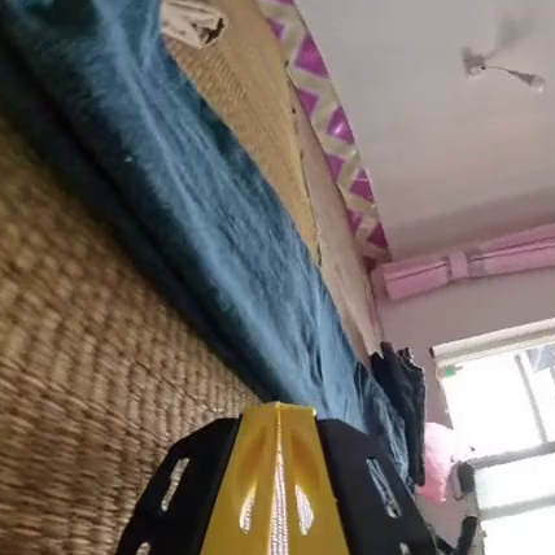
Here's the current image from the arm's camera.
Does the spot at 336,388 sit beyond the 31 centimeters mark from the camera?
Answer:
yep
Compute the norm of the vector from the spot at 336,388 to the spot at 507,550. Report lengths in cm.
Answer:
Around 185.5 centimeters, point to point.
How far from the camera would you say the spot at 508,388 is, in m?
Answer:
Looks like 1.897 meters.
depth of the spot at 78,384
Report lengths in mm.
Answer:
It's about 120 millimeters away.
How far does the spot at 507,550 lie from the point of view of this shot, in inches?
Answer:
Around 50.9 inches.
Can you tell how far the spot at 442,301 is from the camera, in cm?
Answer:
Roughly 228.6 centimeters from the viewpoint.
